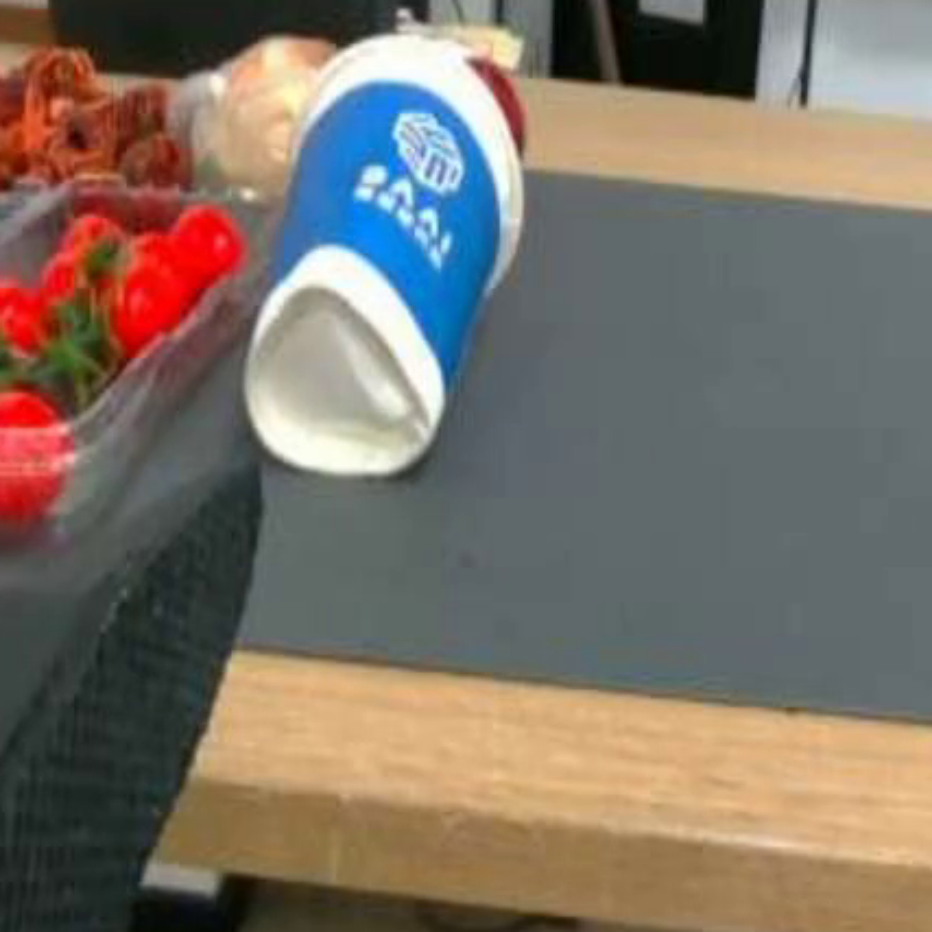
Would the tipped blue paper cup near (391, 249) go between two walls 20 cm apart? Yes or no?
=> Yes
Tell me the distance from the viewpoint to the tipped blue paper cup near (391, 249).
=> 322 mm
